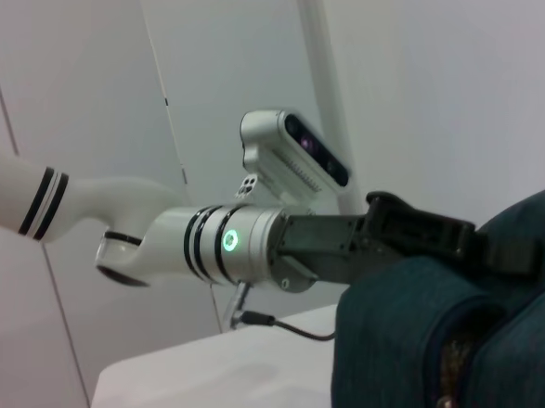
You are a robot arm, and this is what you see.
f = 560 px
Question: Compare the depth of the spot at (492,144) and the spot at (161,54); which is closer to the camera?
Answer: spot at (492,144)

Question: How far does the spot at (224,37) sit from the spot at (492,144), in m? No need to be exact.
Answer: 0.8

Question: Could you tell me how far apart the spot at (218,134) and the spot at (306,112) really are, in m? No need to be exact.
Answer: 0.2

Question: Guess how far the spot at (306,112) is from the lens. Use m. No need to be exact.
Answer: 1.4

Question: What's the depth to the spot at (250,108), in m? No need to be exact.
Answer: 1.5

